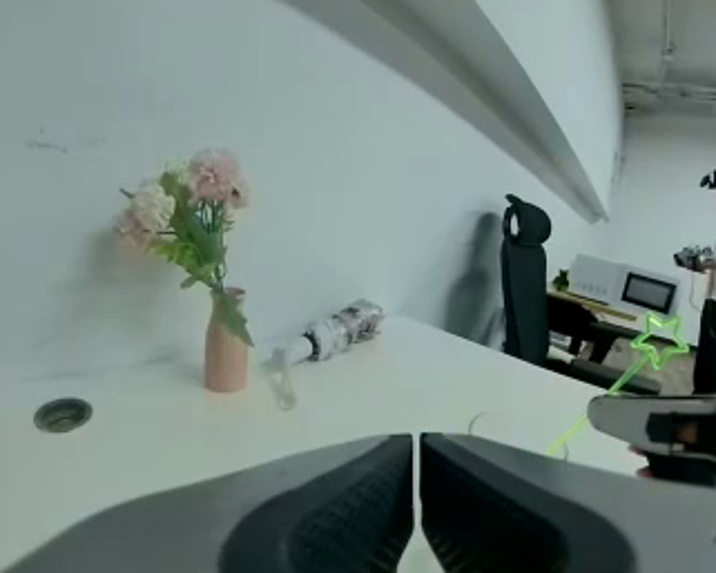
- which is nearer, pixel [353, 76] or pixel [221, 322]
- pixel [221, 322]
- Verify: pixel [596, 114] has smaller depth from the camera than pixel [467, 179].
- no
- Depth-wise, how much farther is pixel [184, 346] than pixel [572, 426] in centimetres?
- 7.8 centimeters
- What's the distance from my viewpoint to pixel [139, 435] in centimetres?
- 32.3 centimeters
